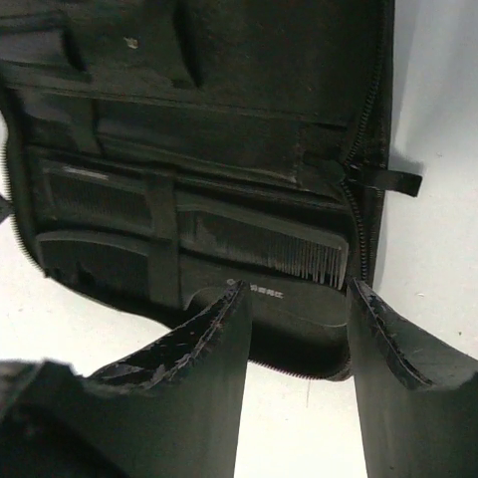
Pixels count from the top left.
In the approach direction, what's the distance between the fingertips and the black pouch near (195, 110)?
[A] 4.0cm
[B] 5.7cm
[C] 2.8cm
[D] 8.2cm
D

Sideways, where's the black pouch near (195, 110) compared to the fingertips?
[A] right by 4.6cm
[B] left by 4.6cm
B

